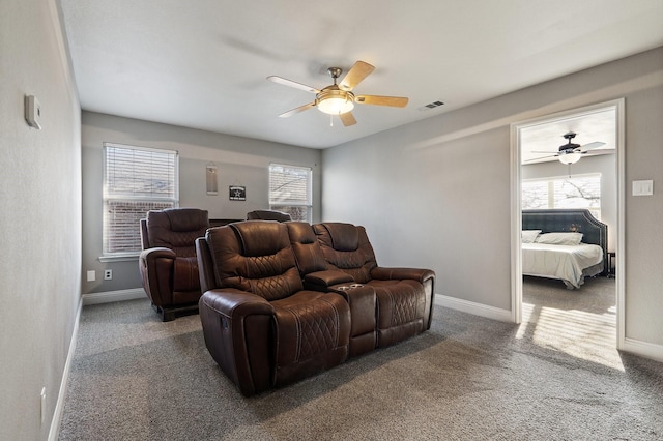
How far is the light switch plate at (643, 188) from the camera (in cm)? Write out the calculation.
Opposite edges: (631, 187), (653, 187)
Real span ≈ 17.9 cm
Span in pixels = 653 - 631 = 22 px
Focal length ≈ 310 px
Distance from the camera = focal length × real span / span in pixels = 310 × 17.9 / 22 = 252.2 cm
